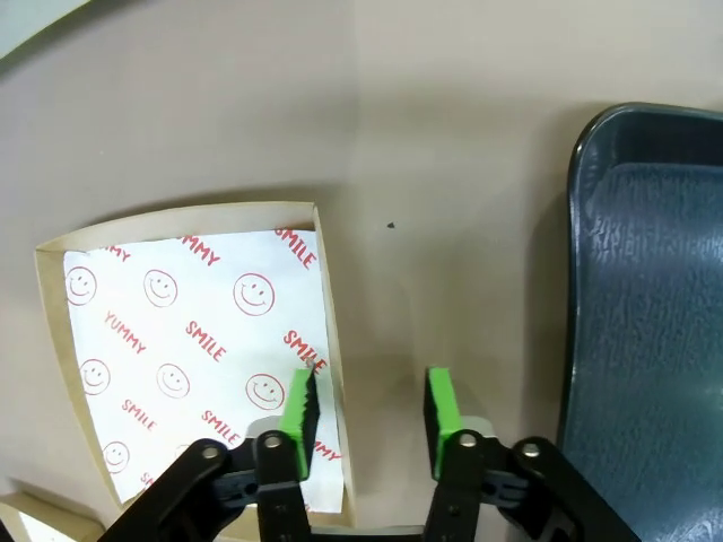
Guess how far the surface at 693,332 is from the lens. 0.142 meters.
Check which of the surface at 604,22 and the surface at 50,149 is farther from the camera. The surface at 50,149.
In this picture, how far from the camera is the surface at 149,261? 0.164 meters.
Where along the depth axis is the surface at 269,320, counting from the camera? 0.164 meters.
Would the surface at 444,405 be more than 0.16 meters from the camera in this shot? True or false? False.
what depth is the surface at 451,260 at 0.152 meters.
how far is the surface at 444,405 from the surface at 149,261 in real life 0.136 meters.
